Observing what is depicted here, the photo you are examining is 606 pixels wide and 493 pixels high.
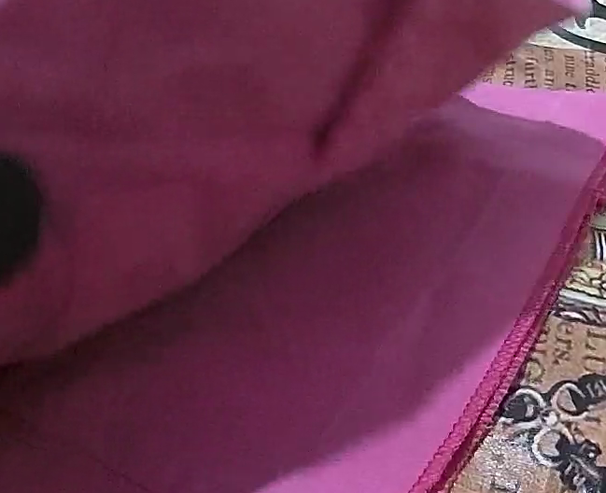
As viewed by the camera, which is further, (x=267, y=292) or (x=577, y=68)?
(x=577, y=68)

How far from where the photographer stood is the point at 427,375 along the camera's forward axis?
0.13 m

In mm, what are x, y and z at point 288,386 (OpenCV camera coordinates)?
(-3, 31, 127)

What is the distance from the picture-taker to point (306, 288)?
0.15 metres

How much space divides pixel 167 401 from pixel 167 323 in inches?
0.87

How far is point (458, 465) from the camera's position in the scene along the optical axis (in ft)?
0.37

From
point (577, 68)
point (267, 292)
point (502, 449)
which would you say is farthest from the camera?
point (577, 68)

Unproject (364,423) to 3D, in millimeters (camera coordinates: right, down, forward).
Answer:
(13, 38, 120)

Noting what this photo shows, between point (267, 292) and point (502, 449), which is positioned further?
point (267, 292)

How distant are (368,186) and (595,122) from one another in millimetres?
100

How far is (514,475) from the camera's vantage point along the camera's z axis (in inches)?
4.39

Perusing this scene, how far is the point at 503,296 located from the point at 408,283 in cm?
2.5

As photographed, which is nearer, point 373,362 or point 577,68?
point 373,362

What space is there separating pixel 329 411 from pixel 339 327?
0.02m

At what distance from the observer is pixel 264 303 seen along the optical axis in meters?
0.14

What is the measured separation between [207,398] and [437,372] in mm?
53

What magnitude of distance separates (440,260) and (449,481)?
0.200ft

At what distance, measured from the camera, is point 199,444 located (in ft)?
0.39

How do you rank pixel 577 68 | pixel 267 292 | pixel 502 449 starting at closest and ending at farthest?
pixel 502 449 < pixel 267 292 < pixel 577 68

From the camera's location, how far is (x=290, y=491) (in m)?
0.11

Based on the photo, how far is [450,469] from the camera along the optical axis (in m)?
0.11

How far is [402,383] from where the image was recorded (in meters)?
0.13

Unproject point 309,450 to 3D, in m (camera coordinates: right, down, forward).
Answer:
(0.001, 0.043, 0.116)
